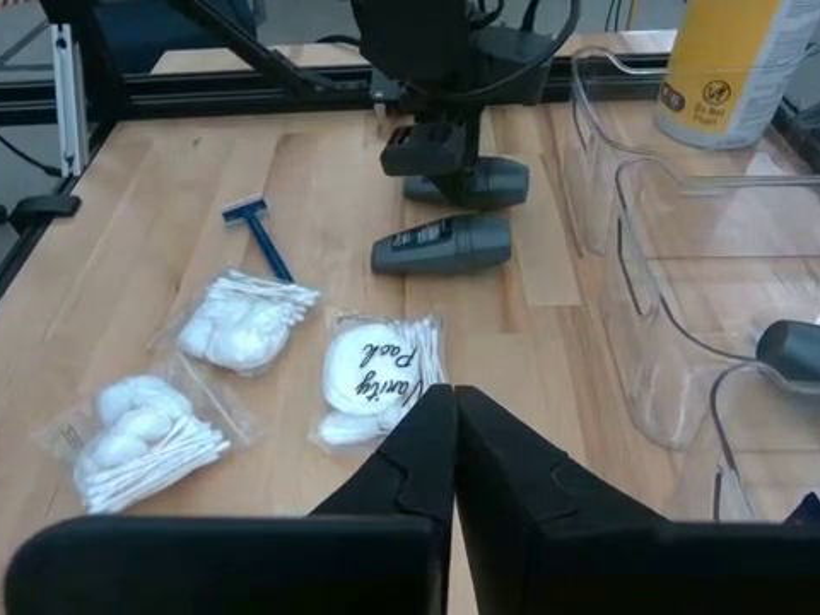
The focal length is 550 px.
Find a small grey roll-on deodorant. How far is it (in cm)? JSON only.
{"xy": [460, 245], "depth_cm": 41.8}
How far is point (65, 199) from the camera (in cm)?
52.5
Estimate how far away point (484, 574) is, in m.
0.080
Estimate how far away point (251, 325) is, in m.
0.390
